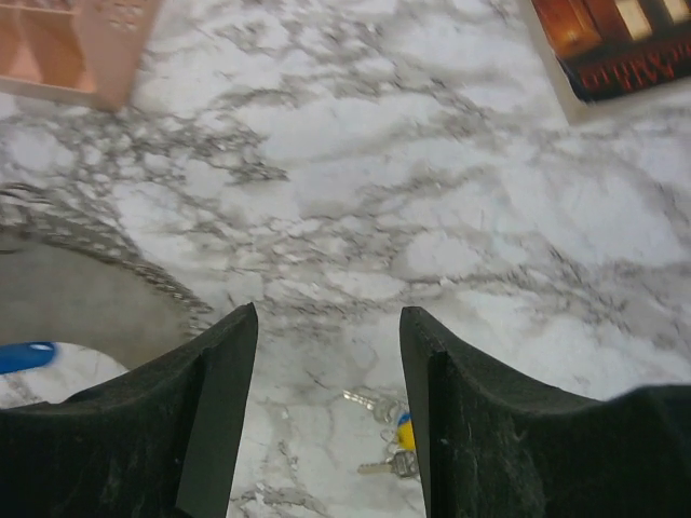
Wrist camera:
Operator: Quick one: lateral offset from the jaws to the silver key at 402,464?
A. 5 cm to the left
B. 5 cm to the right
Robot: B
Operator: Advance the TCP 10 cm along its approach direction: would it remain short of the book?
A. No
B. Yes
Robot: B
Operator: Relative to my gripper, is the book on the left or the right?
A. right
B. left
Robot: A
Operator: i need the depth for the silver key at 402,464
A. 36 cm
B. 113 cm
C. 198 cm
D. 64 cm
Robot: A
